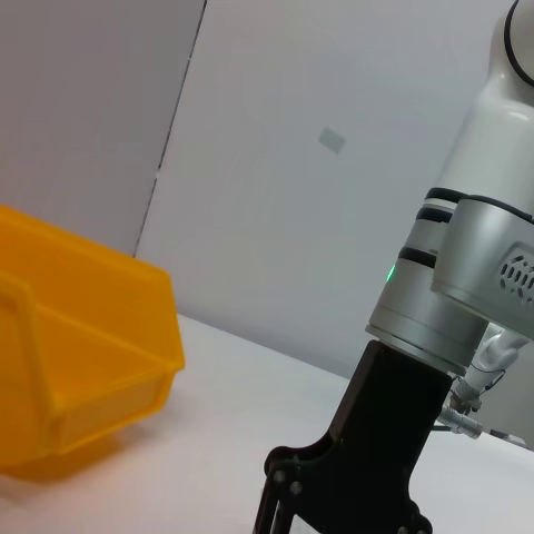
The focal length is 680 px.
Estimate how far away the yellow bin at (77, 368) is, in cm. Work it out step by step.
True size ≈ 16.4 cm
Opposite edges: (92, 241), (92, 464)
Size in the image = 464 - 241 = 223 px
Distance = focal length * true size / size in the image = 680 * 16.4 / 223 = 50.0 cm
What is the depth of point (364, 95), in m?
0.808
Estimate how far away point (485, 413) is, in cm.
258.3
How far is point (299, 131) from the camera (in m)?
0.823
